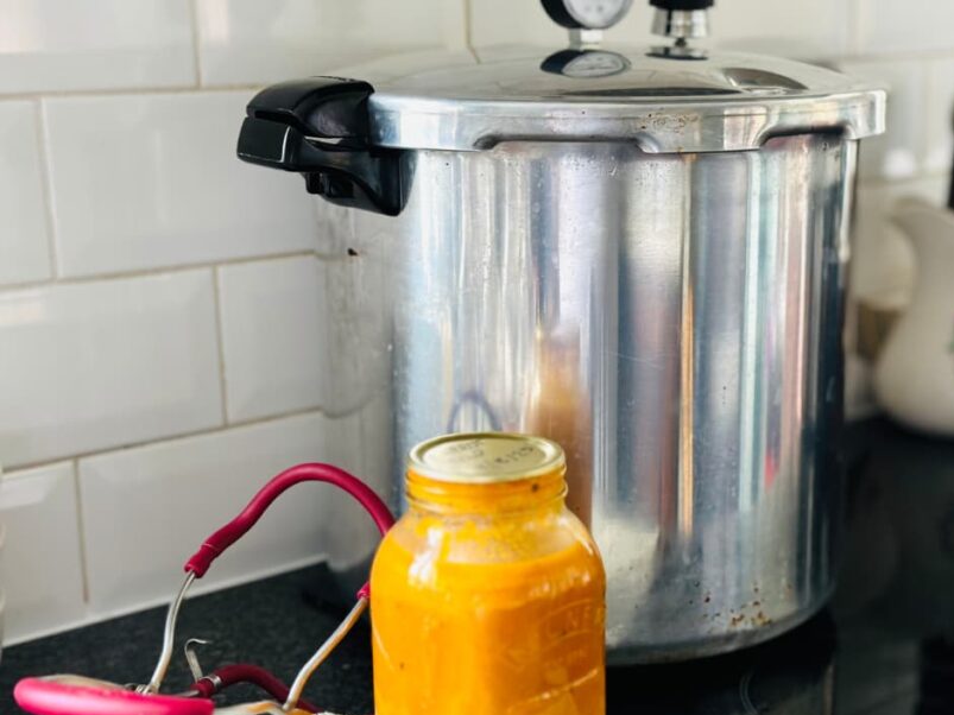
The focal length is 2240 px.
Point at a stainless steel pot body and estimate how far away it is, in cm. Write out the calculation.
Pixel: (617, 359)
Edge pixels: (321, 206), (840, 494)
Apparent size = sqrt((840 - 321)**2 + (494 - 206)**2) = 594 px
True size ~ 31.1 cm
Distance from the camera = focal length * true size / apparent size = 2240 * 31.1 / 594 = 117.3 cm
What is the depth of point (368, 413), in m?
1.24
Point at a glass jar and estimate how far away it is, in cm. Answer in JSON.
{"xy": [488, 649], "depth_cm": 100.1}
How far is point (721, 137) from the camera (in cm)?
111.8
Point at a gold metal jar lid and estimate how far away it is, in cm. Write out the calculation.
Pixel: (486, 457)
Edge pixels: (408, 460), (564, 455)
Apparent size = sqrt((564 - 408)**2 + (460 - 455)**2) = 156 px
True size ~ 7.2 cm
Distance from the camera = focal length * true size / apparent size = 2240 * 7.2 / 156 = 103.4 cm
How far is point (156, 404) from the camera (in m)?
1.33
